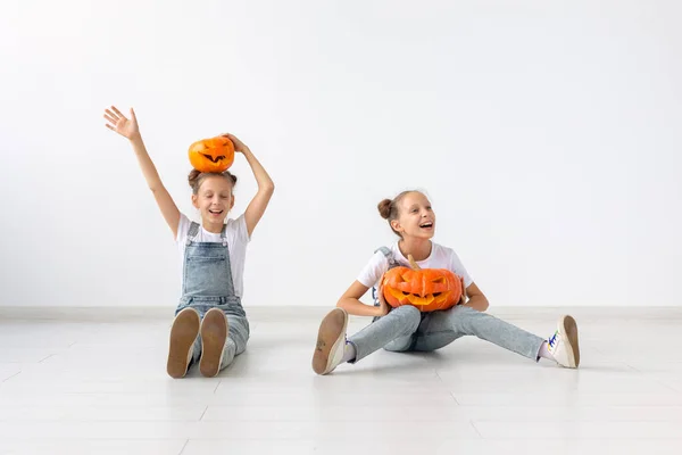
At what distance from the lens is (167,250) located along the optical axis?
460cm

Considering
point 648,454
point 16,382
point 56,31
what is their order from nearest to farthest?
point 648,454 → point 16,382 → point 56,31

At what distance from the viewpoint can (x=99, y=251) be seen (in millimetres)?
4609

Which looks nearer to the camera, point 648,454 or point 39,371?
point 648,454

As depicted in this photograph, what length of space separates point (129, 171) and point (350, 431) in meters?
2.87

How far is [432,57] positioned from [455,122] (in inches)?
13.9

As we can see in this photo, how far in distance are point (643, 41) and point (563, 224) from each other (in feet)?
3.40

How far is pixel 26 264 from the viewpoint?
460 cm

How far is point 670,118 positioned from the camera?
15.4 feet

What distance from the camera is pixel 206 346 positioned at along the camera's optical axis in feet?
8.87

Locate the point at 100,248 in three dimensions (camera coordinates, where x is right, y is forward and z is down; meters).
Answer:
(-1.23, 4.61, 0.11)

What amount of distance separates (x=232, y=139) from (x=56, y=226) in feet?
5.38

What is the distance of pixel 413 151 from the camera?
181 inches

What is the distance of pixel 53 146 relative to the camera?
4.58 m

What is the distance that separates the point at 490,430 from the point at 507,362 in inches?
41.2

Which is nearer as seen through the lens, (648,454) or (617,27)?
(648,454)

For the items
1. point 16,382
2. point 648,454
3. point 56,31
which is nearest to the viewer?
point 648,454

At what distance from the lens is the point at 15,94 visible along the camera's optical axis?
4.58 meters

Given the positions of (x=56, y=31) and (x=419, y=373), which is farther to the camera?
(x=56, y=31)

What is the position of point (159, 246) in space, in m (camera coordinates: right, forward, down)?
(-0.93, 4.60, 0.10)

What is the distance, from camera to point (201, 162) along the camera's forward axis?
3.27 metres

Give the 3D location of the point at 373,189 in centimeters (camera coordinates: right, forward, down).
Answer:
(17, 460, -19)

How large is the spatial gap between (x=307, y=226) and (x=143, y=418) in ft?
8.18
